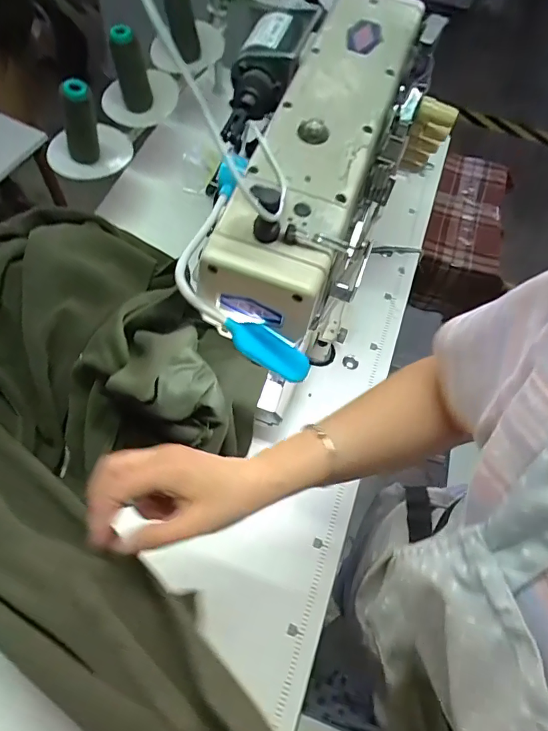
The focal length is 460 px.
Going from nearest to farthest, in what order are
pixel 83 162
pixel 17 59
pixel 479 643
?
1. pixel 479 643
2. pixel 83 162
3. pixel 17 59

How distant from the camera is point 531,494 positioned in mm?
211

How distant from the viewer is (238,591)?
535 mm

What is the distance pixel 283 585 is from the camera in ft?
1.794

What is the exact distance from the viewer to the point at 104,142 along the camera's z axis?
2.286 feet

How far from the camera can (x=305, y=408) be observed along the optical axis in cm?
65.5

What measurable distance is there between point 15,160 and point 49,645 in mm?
1321

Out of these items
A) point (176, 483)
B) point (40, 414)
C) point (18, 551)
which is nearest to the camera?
point (176, 483)

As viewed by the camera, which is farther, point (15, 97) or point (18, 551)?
point (15, 97)

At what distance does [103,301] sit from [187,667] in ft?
1.359

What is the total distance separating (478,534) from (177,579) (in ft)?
1.264

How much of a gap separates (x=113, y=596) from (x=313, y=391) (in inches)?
14.61

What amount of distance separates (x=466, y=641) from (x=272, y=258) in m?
0.268

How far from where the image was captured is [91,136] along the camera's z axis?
64.3 centimetres

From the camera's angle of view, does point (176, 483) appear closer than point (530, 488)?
No

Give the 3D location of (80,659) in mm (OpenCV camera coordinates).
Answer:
(-134, 203, 318)

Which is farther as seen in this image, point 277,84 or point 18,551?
point 277,84

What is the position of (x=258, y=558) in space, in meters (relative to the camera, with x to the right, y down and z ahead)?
(-0.019, 0.231, 0.553)

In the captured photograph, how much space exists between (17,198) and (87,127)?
972 mm

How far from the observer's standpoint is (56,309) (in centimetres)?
55.3

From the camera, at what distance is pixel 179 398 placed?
0.474m

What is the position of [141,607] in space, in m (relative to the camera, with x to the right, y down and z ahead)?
(-0.098, 0.179, 0.341)

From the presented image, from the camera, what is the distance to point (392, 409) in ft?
1.166
